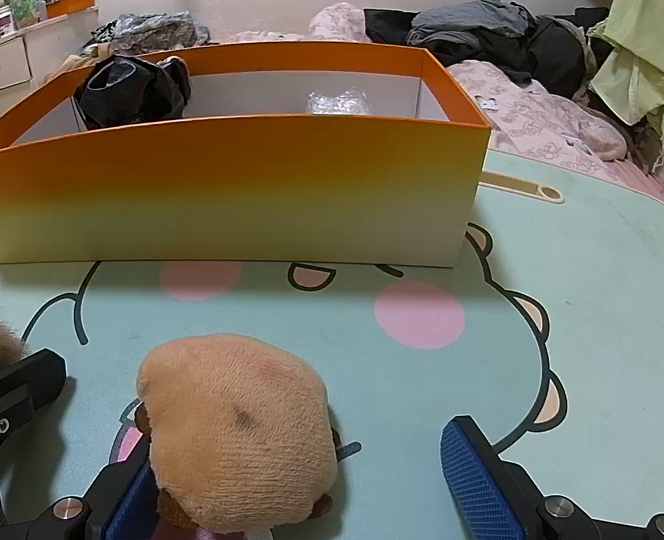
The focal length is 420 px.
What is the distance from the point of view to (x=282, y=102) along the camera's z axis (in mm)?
245

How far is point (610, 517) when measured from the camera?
0.308ft

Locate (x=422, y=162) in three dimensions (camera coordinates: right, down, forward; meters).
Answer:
(0.032, -0.038, 0.142)

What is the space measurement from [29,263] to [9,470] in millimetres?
115

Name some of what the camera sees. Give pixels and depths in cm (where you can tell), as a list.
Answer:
- crinkled clear wrapper (340,103)
- black plastic bag (133,88): 16.0 cm
- orange box (218,186): 14.8 cm

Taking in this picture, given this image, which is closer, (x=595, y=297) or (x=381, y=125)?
(x=381, y=125)

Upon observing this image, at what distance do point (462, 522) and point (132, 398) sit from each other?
11.1 cm

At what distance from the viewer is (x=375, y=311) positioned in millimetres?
157

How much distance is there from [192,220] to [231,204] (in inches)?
0.73

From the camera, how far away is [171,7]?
1.204m

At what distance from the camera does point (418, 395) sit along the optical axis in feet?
0.426

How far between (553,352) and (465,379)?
0.043 m

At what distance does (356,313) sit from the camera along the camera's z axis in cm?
15.6

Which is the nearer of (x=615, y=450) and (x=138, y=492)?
(x=138, y=492)

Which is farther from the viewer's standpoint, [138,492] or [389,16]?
[389,16]

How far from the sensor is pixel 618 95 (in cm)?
77.8

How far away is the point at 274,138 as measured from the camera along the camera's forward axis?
0.443 feet

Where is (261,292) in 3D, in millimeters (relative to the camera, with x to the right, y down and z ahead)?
(-28, 9, 163)
